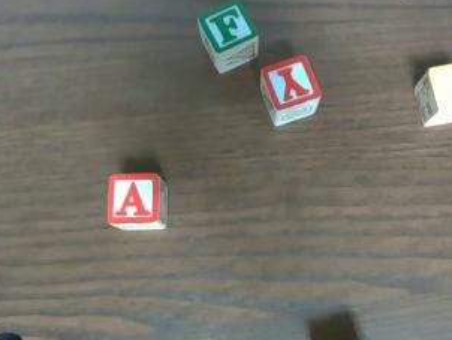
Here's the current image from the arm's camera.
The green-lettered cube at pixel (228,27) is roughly 0.034 meters across.
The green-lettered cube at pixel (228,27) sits 0.310 meters from the camera.
